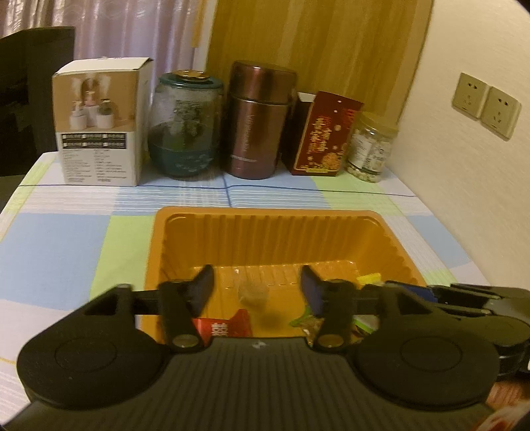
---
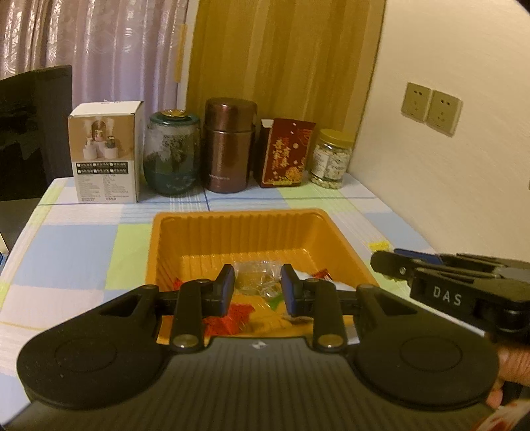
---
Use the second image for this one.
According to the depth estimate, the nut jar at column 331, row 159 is 0.594 meters from the camera.
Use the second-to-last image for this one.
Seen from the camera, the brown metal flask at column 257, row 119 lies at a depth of 0.377 meters.
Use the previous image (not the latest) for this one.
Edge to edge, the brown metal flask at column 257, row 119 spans 0.101 meters.
